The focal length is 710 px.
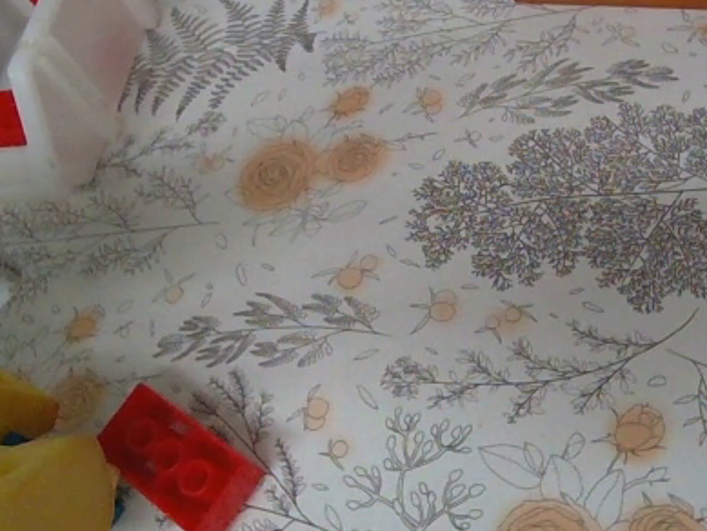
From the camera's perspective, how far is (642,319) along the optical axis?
27.9 centimetres

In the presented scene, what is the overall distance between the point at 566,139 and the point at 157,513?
9.54 inches

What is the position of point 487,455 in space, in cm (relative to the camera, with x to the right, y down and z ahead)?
(5.2, 7.3, 27.6)

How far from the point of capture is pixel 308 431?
0.998ft

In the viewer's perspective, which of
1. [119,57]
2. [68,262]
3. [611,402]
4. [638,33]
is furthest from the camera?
[119,57]

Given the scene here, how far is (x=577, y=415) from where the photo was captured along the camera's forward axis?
271mm

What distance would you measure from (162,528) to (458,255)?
16.5cm

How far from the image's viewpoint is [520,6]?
1.235 ft

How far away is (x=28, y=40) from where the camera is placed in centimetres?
35.9

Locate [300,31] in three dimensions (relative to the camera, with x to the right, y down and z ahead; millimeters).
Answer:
(-32, -140, 420)

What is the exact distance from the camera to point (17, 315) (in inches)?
15.09

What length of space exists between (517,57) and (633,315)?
15.5 cm

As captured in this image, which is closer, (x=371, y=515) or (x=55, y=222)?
(x=371, y=515)

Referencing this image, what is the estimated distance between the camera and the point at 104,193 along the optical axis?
405 millimetres

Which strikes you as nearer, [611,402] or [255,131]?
[611,402]

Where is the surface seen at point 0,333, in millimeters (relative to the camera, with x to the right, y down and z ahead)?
(-176, 33, 381)

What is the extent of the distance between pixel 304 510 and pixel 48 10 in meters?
0.28

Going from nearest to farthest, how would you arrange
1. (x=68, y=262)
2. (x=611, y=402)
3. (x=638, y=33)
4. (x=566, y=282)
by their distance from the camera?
(x=611, y=402)
(x=566, y=282)
(x=638, y=33)
(x=68, y=262)

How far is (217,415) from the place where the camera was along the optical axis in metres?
0.32

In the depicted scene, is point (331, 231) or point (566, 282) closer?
point (566, 282)

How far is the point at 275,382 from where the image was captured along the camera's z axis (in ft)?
1.05

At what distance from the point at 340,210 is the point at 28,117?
160 mm

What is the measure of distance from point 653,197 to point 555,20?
12.2 cm
